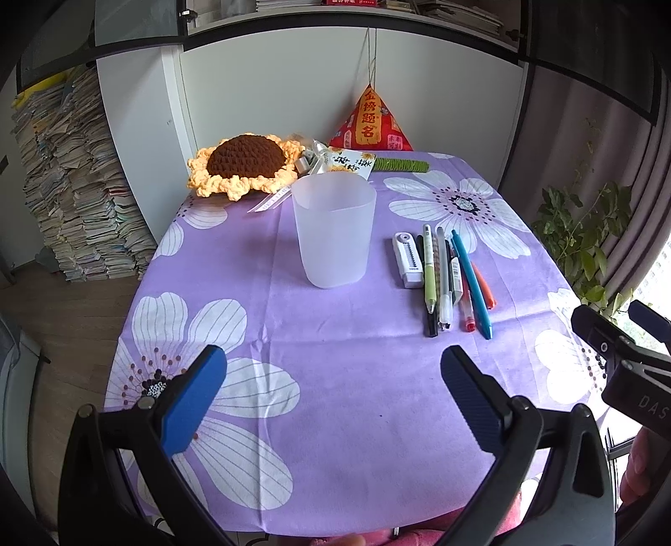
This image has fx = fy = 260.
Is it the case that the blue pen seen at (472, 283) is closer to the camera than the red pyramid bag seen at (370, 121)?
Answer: Yep
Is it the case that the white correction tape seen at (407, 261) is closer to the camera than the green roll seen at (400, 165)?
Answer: Yep
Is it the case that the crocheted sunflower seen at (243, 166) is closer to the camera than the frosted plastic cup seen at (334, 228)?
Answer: Nope
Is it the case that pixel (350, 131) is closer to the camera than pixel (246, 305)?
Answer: Nope
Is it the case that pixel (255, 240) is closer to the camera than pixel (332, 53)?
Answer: Yep
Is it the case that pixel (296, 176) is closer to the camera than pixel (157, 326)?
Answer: Nope
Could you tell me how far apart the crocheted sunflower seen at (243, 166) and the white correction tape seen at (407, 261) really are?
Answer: 26.8 centimeters
